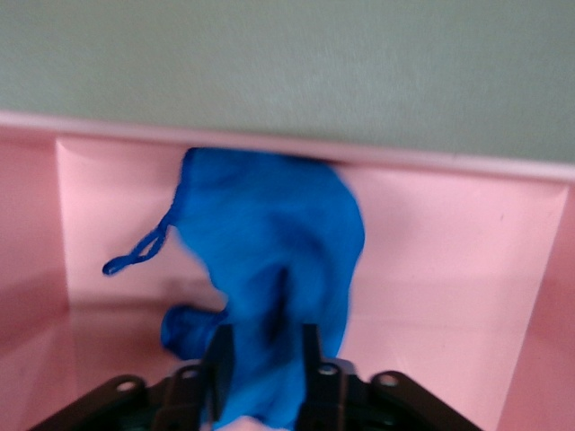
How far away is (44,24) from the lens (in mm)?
188

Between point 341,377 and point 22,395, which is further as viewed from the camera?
point 22,395

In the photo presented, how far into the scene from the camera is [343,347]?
245 mm

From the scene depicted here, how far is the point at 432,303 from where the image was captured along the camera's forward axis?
234 millimetres

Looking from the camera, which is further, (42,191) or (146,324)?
(146,324)

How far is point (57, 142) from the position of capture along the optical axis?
8.08 inches

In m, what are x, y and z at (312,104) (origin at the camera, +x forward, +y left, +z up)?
(0.198, -0.013, 0.064)

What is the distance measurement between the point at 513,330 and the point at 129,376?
244 millimetres

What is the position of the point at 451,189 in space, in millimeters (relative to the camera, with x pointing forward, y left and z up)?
(212, -99, 17)

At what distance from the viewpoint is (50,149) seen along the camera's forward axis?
0.203m

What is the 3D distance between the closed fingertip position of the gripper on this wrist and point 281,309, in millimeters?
18

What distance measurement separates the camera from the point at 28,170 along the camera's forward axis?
0.188 metres

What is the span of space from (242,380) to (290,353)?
0.025 metres

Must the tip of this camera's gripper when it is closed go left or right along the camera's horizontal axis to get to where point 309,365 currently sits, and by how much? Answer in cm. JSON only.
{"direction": "right", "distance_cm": 1.8}

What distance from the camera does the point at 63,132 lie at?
204 mm

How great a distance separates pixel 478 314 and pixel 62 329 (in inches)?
11.05

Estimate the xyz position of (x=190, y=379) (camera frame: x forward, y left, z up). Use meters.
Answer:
(0.113, 0.033, -0.053)

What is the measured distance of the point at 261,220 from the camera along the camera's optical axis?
16.6cm

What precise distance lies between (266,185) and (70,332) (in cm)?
18.1

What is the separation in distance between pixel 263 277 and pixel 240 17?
13.9cm

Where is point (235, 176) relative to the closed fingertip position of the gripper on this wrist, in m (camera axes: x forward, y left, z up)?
(0.011, 0.016, 0.080)

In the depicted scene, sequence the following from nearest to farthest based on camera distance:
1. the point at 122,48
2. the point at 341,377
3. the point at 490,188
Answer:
1. the point at 341,377
2. the point at 122,48
3. the point at 490,188

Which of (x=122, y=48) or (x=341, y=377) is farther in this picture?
(x=122, y=48)

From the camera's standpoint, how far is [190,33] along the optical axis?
0.618 ft

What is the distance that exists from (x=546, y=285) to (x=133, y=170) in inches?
10.73

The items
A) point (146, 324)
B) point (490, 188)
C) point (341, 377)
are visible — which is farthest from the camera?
point (146, 324)

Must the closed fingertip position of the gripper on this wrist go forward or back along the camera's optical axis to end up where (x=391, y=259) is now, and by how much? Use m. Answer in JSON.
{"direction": "forward", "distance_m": 0.061}
